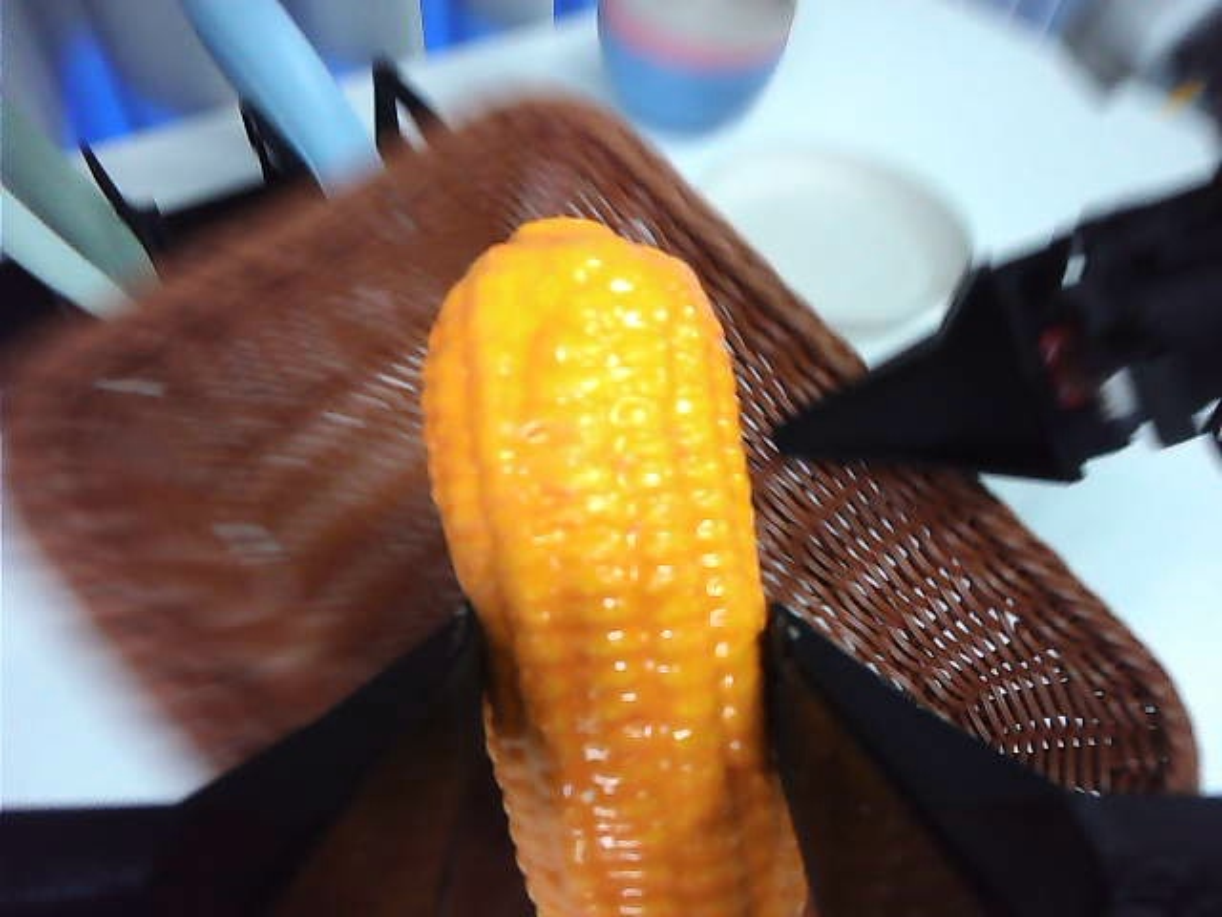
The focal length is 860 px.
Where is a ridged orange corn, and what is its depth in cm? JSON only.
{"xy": [587, 467], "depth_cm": 11.1}
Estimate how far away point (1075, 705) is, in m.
0.29
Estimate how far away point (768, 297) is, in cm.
30.1
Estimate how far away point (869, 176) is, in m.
0.63
